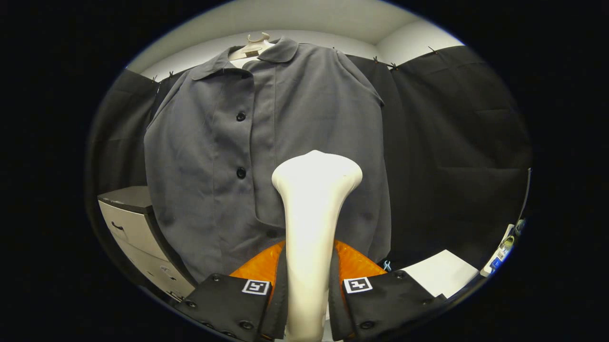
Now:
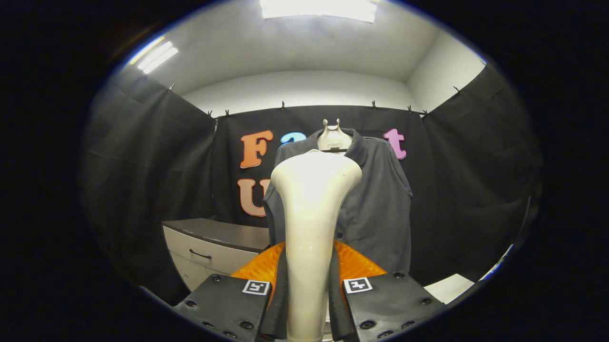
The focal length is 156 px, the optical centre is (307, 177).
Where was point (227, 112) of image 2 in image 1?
[171, 73]
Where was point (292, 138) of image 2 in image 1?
hidden
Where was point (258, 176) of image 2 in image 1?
hidden
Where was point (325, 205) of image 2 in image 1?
moved
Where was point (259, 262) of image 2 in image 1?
on the gripper
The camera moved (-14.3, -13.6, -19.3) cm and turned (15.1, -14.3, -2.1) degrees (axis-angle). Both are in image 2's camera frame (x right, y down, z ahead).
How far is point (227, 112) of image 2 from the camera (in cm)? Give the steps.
In image 1: (171, 73)
Lens distortion: too large to triangulate
Depth ≈ 131.5 cm
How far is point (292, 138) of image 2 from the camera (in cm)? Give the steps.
In image 1: hidden, so can't triangulate
Depth ≈ 119.7 cm
